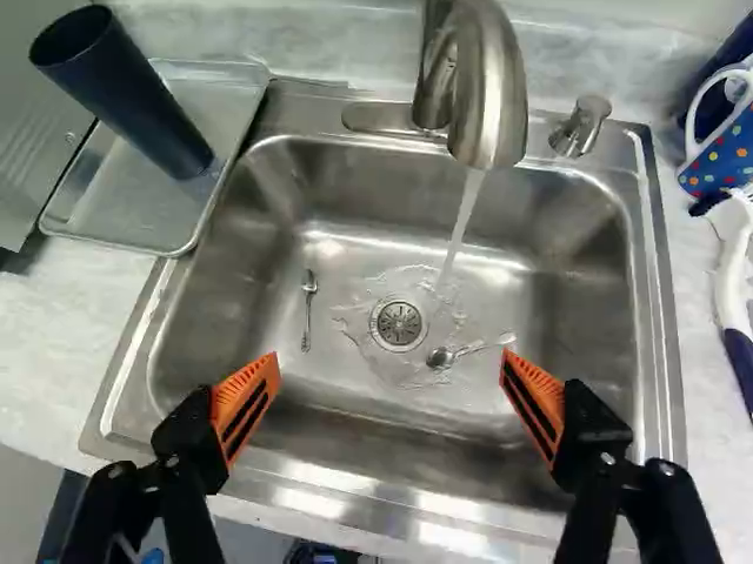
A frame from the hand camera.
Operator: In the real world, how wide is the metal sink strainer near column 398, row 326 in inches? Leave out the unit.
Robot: 4.2
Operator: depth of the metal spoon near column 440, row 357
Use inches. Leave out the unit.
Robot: 20.3
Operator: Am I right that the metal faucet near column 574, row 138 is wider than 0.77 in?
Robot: yes
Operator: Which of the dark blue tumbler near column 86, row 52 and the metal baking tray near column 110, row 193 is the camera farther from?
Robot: metal baking tray
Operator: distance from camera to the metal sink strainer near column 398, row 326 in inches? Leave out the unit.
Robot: 21.6
